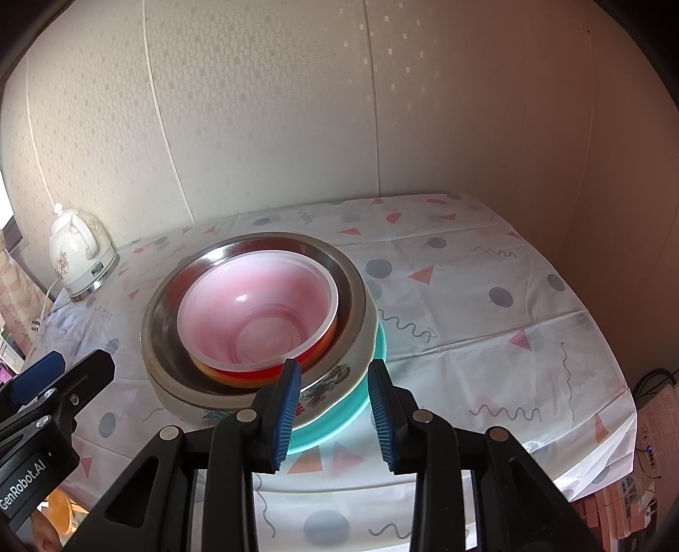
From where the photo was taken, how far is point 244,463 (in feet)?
0.18

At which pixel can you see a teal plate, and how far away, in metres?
(340,425), 0.169 metres

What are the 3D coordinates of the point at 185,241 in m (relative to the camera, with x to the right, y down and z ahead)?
(-0.278, -0.103, 0.425)

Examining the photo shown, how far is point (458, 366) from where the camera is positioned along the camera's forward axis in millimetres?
203

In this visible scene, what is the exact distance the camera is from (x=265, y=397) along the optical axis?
0.09 meters

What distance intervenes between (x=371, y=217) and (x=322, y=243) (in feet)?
0.68

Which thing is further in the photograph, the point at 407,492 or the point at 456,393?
the point at 456,393

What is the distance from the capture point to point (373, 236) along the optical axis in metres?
0.36

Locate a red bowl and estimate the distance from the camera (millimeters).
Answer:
(255,376), 138 millimeters

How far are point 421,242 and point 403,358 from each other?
0.18 metres

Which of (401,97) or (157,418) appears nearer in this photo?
(157,418)

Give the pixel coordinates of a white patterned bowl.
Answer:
(331, 382)

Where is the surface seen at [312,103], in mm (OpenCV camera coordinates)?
(-39, -338, 367)

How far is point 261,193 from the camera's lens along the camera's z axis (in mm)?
469

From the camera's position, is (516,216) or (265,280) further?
(516,216)

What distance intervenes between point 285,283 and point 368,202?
0.29m

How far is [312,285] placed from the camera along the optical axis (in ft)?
0.66

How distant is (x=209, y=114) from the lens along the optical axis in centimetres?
34.1

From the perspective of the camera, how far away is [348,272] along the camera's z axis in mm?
198

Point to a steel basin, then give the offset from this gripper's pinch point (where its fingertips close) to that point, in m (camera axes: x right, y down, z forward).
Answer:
[161, 306], offset (-0.142, -0.029, 0.051)

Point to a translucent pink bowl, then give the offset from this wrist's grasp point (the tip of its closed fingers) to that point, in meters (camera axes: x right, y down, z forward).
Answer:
[259, 312], offset (-0.067, -0.022, 0.094)

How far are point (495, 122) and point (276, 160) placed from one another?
19.04 inches
